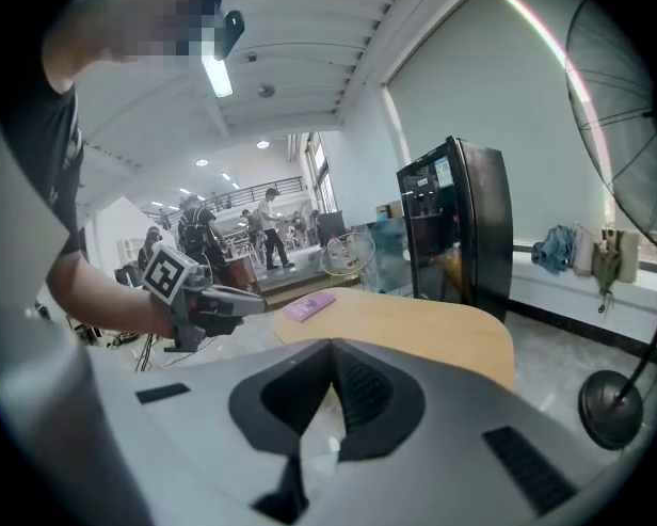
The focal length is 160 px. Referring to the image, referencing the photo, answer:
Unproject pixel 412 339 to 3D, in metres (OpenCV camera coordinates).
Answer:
(0.259, 0.241, 0.442)

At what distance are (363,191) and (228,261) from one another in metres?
2.35

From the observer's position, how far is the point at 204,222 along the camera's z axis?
1581 mm

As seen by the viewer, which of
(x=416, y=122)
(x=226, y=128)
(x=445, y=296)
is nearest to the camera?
(x=445, y=296)

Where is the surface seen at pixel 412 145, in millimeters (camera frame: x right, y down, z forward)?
(961, -1348, 1467)

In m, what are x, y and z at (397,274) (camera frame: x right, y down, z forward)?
(0.789, 0.138, 1.760)

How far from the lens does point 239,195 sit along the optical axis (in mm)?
5128

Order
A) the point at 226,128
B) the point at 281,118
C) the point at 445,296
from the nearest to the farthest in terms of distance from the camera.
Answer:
1. the point at 445,296
2. the point at 226,128
3. the point at 281,118

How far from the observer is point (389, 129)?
1495 millimetres

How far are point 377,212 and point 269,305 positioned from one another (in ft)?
6.69

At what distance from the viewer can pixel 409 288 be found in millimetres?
1711

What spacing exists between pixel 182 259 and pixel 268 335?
1.54m

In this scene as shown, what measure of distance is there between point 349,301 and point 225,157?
6.92 metres

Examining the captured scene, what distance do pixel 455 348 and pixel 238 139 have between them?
333.7 cm

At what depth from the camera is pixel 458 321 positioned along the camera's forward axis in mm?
438

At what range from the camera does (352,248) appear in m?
2.17

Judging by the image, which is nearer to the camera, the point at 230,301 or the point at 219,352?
the point at 230,301

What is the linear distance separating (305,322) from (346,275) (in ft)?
5.25

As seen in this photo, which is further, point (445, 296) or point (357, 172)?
point (357, 172)

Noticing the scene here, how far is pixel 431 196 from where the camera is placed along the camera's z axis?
1.886 feet

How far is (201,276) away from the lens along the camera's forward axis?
226 mm

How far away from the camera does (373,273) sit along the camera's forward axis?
5.788 feet

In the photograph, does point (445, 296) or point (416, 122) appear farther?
point (416, 122)
